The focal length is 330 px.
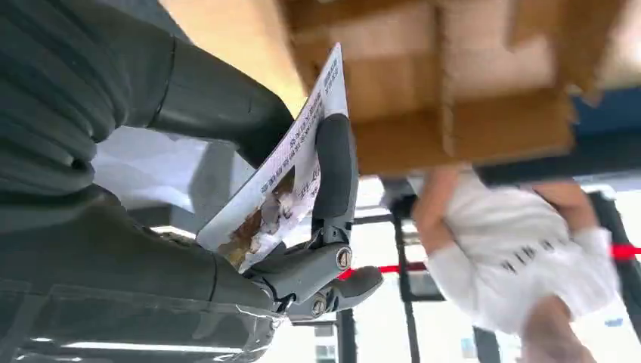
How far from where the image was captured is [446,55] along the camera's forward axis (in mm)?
218

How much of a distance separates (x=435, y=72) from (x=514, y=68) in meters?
0.064

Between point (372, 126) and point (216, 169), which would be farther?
point (216, 169)

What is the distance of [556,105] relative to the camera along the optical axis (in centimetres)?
27.2

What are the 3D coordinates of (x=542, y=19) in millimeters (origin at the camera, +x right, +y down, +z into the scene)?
(157, -117, 229)

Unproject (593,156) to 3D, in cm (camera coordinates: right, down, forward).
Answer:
(34.5, -3.4, 41.0)

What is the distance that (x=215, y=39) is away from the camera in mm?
314

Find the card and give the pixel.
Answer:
(283, 177)

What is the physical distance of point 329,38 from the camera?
25.1cm

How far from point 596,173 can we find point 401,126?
0.289 meters

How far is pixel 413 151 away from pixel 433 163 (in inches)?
0.81

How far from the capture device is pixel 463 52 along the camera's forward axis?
9.86 inches

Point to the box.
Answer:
[453, 83]

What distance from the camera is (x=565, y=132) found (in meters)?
0.261

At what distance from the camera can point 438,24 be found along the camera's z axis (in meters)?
0.219

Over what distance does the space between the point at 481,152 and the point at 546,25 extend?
10.0 centimetres

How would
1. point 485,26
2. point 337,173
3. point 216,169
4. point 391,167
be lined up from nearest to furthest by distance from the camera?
point 337,173 → point 485,26 → point 391,167 → point 216,169

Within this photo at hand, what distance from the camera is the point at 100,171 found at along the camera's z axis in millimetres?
2135

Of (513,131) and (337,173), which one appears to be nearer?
(337,173)
